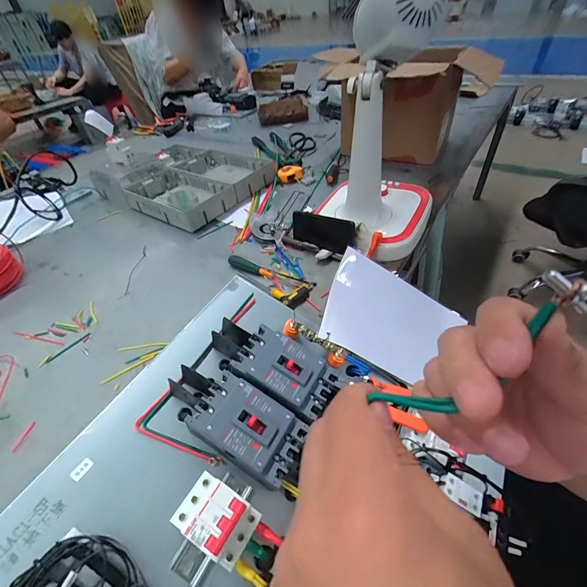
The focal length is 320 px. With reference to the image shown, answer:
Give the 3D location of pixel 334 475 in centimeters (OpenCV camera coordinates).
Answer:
(1.5, 6.4, 11.4)

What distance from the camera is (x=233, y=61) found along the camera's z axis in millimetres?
1819

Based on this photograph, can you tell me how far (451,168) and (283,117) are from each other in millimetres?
732

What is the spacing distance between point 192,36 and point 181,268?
1.358 m

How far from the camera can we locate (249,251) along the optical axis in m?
0.759

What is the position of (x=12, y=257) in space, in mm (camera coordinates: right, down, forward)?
(-670, -86, 765)

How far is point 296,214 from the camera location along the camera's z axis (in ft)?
2.336

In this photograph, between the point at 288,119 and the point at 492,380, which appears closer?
the point at 492,380

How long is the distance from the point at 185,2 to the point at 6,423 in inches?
65.29

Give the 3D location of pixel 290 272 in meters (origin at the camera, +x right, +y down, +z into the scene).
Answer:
(-0.006, -0.044, 0.687)

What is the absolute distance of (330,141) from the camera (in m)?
1.249

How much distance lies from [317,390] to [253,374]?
8.8cm

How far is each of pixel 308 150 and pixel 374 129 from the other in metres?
0.541

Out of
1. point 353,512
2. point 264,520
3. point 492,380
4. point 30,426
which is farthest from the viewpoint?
point 30,426

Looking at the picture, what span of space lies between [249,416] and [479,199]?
222.0 cm

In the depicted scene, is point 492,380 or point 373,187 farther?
point 373,187

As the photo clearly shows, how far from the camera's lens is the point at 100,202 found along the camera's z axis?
104.0cm

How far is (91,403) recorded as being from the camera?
0.510 meters

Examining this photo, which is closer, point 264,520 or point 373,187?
point 264,520

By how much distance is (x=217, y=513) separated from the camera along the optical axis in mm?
319

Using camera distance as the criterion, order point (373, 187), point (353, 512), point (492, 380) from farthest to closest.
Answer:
1. point (373, 187)
2. point (492, 380)
3. point (353, 512)

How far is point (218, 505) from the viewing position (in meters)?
0.323

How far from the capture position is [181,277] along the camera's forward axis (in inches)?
28.41
